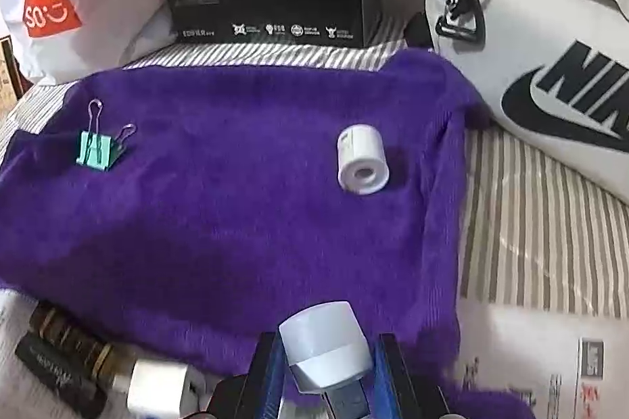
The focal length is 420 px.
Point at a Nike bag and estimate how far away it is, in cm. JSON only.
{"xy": [625, 34], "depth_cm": 16.9}
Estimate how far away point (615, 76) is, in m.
0.183
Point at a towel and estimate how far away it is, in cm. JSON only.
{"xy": [220, 226], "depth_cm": 24.7}
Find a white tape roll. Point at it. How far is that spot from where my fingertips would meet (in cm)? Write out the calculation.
Where the fingertips would meet: pixel (332, 355), depth ~ 12.9 cm
White tape roll: pixel (362, 165), depth ~ 23.5 cm
Forward = object depth - fingertip depth = 23.5 - 12.9 = 10.6 cm
Right of the fingertips ~ 1.8 cm
Down from the fingertips ~ -7.9 cm
Straight-line distance = sqrt(forward**2 + right**2 + down**2) = sqrt(10.6**2 + 1.8**2 + (-7.9)**2) = 13.3 cm
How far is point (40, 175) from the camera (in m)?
0.280
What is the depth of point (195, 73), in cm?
30.7
